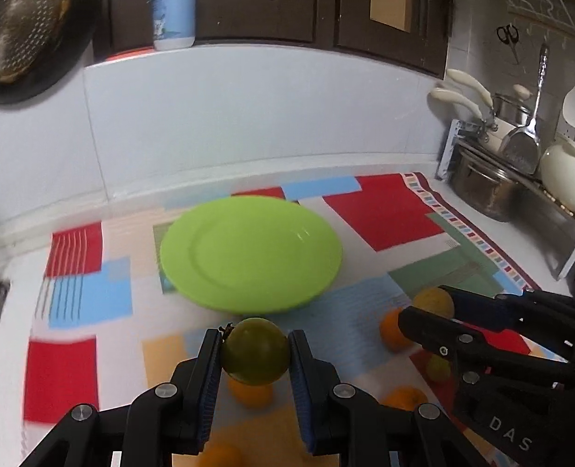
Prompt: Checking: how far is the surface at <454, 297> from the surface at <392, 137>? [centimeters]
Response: 48

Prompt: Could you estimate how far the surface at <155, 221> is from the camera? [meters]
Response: 0.38

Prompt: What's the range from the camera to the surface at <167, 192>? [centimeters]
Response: 40

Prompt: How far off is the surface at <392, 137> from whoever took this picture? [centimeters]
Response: 55

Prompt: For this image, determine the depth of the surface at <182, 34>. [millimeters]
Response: 300

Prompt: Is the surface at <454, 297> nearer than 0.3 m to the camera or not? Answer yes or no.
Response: Yes.

